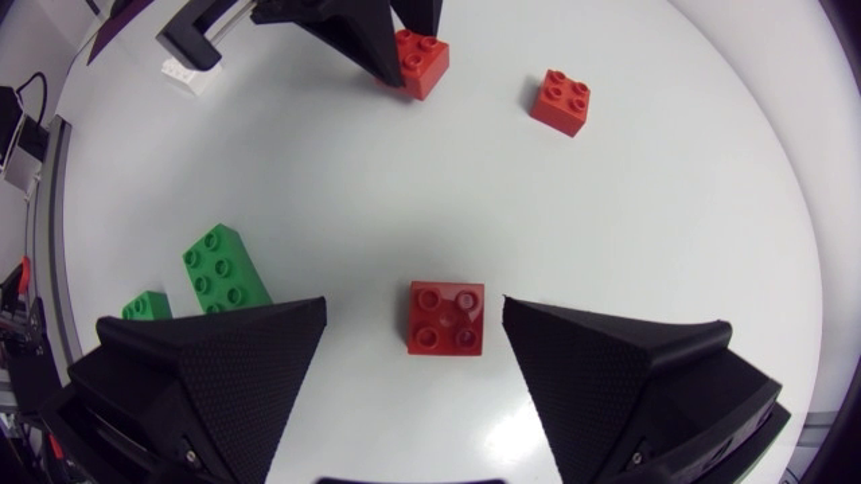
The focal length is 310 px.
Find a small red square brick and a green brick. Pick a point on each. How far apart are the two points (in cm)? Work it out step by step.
Small red square brick: at (447, 304), depth ≈ 12.5 cm
Green brick: at (222, 273), depth ≈ 12.3 cm
Offset across the image ≈ 10.6 cm
Depth offset = 12.5 - 12.3 = 0.2 cm
Distance = √(offset across the image² + depth offset²) = √(10.6² + 0.2²) = 10.6 cm
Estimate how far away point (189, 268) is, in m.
0.126
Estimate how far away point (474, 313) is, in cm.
12.4
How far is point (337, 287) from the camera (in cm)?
14.5
